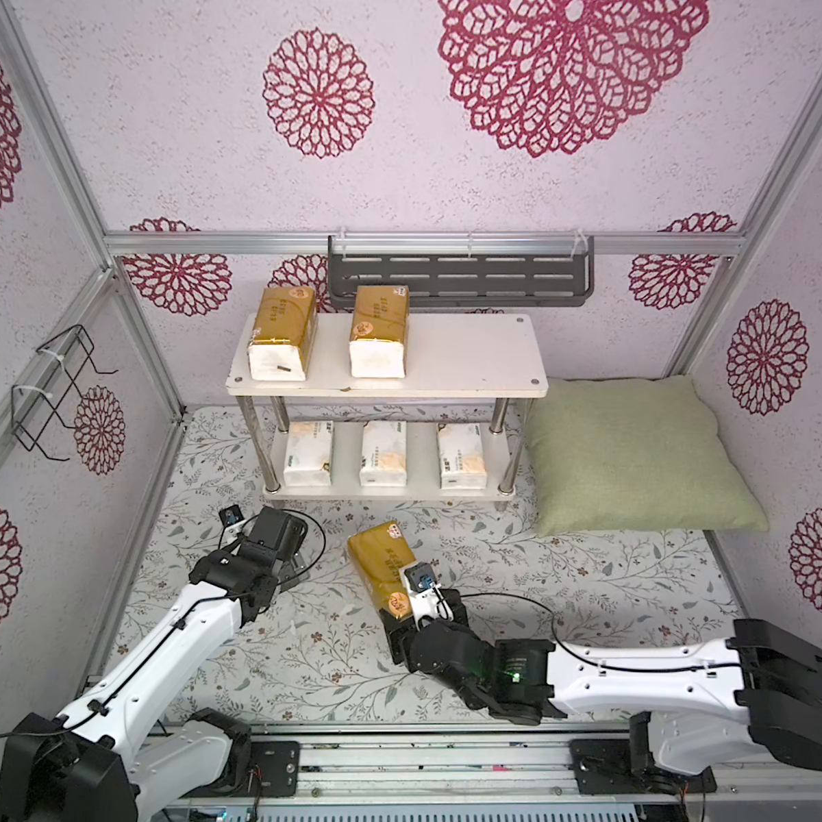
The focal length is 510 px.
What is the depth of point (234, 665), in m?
0.86
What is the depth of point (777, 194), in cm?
87.0
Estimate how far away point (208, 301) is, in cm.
106.2
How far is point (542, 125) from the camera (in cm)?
82.2
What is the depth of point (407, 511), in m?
1.05
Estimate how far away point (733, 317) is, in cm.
102.3
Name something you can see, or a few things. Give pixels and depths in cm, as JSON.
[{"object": "green cushion", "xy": [648, 454], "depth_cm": 97.4}, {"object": "white two-tier shelf", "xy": [440, 431], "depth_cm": 103.9}, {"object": "aluminium base rail", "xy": [483, 760], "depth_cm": 77.2}]
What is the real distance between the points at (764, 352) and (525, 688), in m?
0.81
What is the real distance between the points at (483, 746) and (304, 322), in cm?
71.1
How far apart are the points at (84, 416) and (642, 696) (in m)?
0.96
